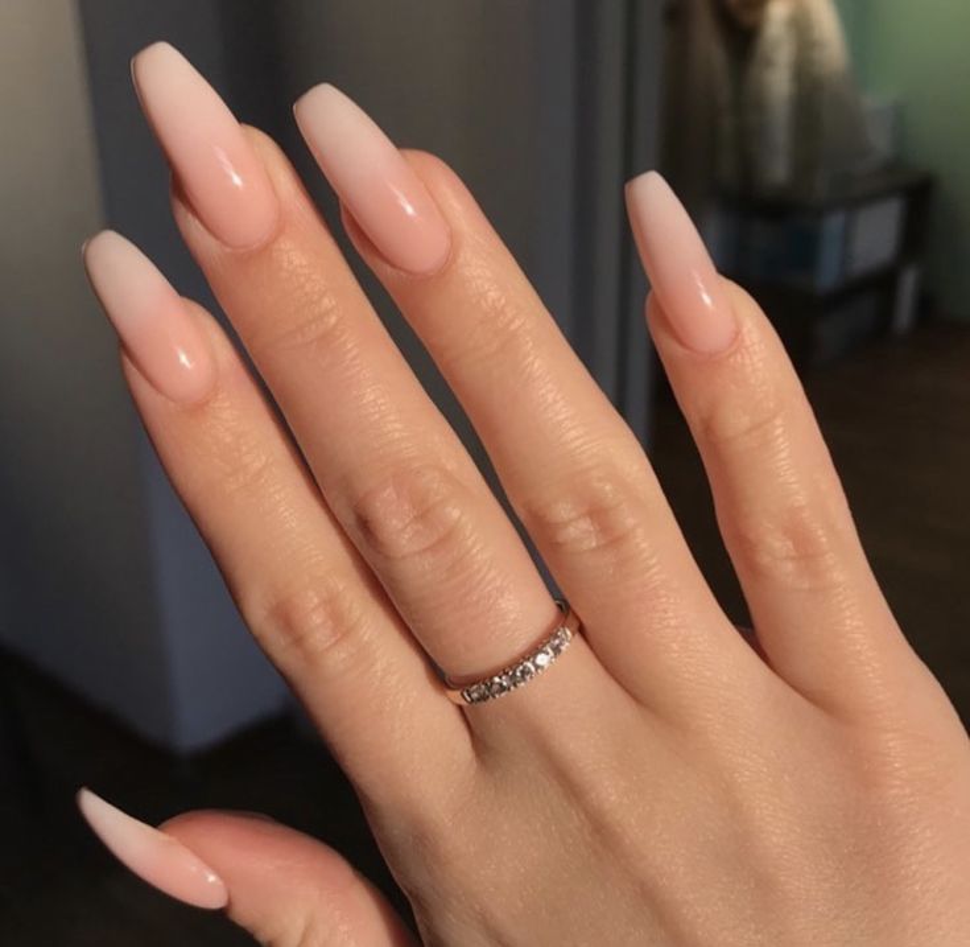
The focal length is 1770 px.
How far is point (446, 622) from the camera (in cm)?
22.5
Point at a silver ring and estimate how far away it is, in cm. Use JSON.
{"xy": [520, 666], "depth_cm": 22.4}
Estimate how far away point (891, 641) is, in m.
0.229
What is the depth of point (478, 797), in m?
0.234
